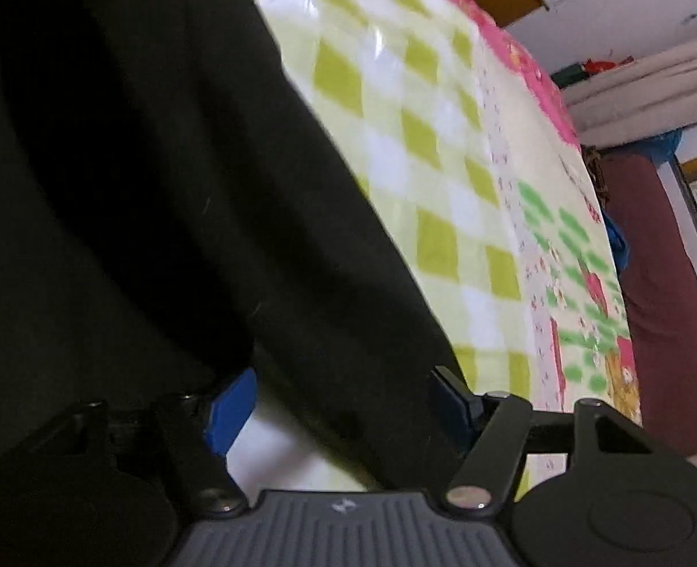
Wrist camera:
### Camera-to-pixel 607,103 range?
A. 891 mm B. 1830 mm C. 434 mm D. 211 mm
B.

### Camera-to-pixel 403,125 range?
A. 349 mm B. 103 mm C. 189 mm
A.

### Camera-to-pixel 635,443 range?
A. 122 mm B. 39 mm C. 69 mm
C.

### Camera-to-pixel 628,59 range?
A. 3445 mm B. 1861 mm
B.

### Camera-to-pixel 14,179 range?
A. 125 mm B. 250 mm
A.

